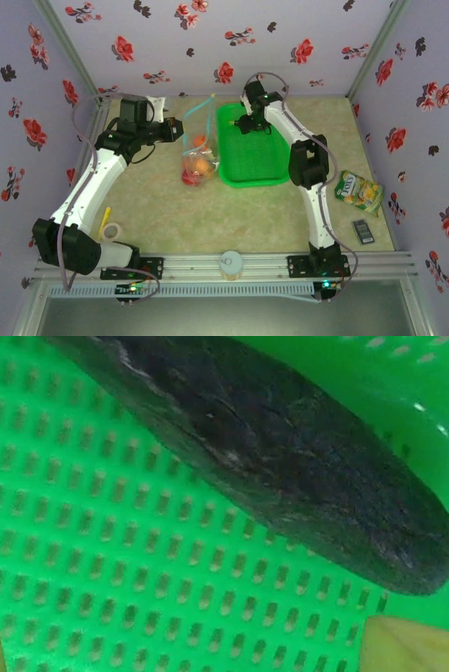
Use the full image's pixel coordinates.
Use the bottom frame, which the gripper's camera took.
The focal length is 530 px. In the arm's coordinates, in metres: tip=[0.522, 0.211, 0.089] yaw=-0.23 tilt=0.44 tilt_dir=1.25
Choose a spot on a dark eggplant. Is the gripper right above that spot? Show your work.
Dark eggplant: at (208, 412)
Spot straight below the gripper: (169, 565)
Gap right in the image ≈ 0.009 m
Gap up in the image ≈ 0.043 m
Image right, in the arm's axes = (cos(yaw), sin(yaw)) = (cos(-0.23), sin(-0.23)) = (0.974, -0.228)
Image up, in the arm's axes = (-sin(yaw), cos(yaw)) = (0.228, 0.974)
Move = gap right × image right + gap up × image up = 0.009 × (0.974, -0.228) + 0.043 × (0.228, 0.974) = (0.019, 0.040) m
New position = tip + move = (0.522, 0.211) + (0.019, 0.040) = (0.541, 0.251) m
Length of the move = √(0.019² + 0.040²) = 0.044 m
Lined up (within 0.02 m)? 0.044 ≥ 0.02, so no
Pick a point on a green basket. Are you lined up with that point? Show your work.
Green basket: at (4, 561)
Spot straight below the gripper: (169, 565)
Gap right in the image ≈ -0.047 m
Gap up in the image ≈ 0.003 m
Image right, in the arm's axes = (cos(yaw), sin(yaw)) = (cos(-0.23), sin(-0.23)) = (0.974, -0.228)
Image up, in the arm's axes = (-sin(yaw), cos(yaw)) = (0.228, 0.974)
Move = gap right × image right + gap up × image up = -0.047 × (0.974, -0.228) + 0.003 × (0.228, 0.974) = (-0.045, 0.014) m
New position = tip + move = (0.522, 0.211) + (-0.045, 0.014) = (0.477, 0.225) m
Length of the move = √((-0.045)² + 0.014²) = 0.047 m
Lined up (within 0.02 m)? 0.047 ≥ 0.02, so no
